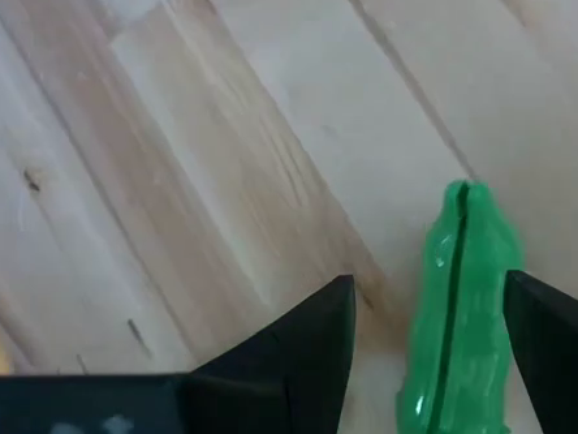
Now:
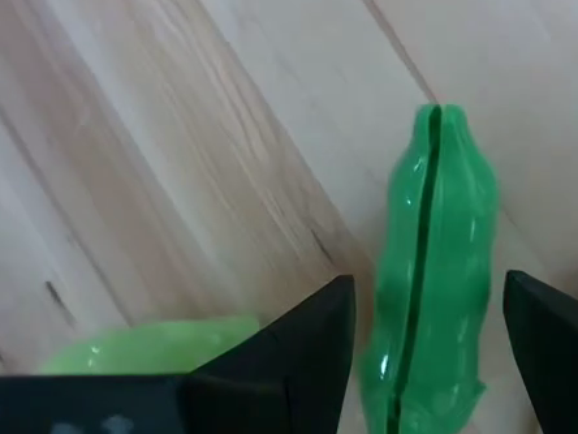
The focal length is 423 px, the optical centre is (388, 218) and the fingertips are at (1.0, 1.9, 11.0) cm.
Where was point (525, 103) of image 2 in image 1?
[548, 165]
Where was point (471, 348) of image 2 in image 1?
[498, 396]
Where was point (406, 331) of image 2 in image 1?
[438, 375]
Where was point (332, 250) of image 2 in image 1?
[373, 298]
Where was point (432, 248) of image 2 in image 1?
[462, 302]
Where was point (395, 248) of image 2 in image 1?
[426, 306]
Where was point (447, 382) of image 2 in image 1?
[476, 421]
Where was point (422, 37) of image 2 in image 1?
[454, 106]
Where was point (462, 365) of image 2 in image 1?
[490, 409]
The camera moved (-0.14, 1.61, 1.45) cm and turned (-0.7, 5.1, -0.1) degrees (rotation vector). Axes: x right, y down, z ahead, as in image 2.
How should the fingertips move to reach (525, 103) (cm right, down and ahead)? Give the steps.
Match in image 1: (548, 165)
Lens distortion: small
With the camera's turn undone = (548, 165) rotated by (0.7, -5.1, 0.1) degrees = (507, 162)
Shift in y = 162 - 103 = 59 px
Pixels from centre = 162 - 218 = -56 px
Depth = (focal length * move down - pixels from centre * move ahead) / shift = (423 * 1.61 - (-56) * 1.45) / 59 = (681.03 - (-81.2)) / 59 = 762.23 / 59 = 12.9 cm
Right of the camera = (x - centre x) * depth / focal length = (525 - 388) * 12.9 / 423 = 4.2 cm
Down from the camera = (y - centre y) * depth / focal length = (103 - 218) * 12.9 / 423 = -3.5 cm
Offset = (right, down, depth) - fingertips = (4.2, -3.5, 12.9) - (1.0, 1.9, 11.0) = (3.2, -5.4, 1.9) cm
Would the fingertips close on that exact spot? no
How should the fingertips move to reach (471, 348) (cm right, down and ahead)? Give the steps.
Match in image 1: (498, 396)
Lens distortion: small
With the camera's turn undone = (498, 396) rotated by (0.7, -5.1, 0.1) degrees = (458, 387)
Shift in y = 387 - 348 = 39 px
Pixels from centre = 387 - 218 = 169 px
Depth = (focal length * move down - pixels from centre * move ahead) / shift = (423 * 1.61 - 169 * 1.45) / 39 = (681.03 - 245.05) / 39 = 435.98 / 39 = 11.2 cm
Right of the camera = (x - centre x) * depth / focal length = (471 - 388) * 11.2 / 423 = 2.2 cm
Down from the camera = (y - centre y) * depth / focal length = (348 - 218) * 11.2 / 423 = 3.4 cm
Offset = (right, down, depth) - fingertips = (2.2, 3.4, 11.2) - (1.0, 1.9, 11.0) = (1.2, 1.5, 0.2) cm
Would the fingertips close on that exact spot? maybe
